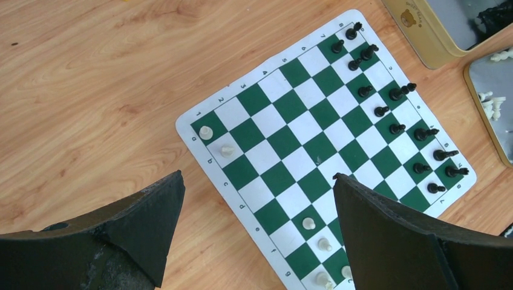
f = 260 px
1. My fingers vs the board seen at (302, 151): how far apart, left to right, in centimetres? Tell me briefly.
6.0 cm right or so.
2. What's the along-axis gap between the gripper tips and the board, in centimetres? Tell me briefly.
Still 15.0 cm.
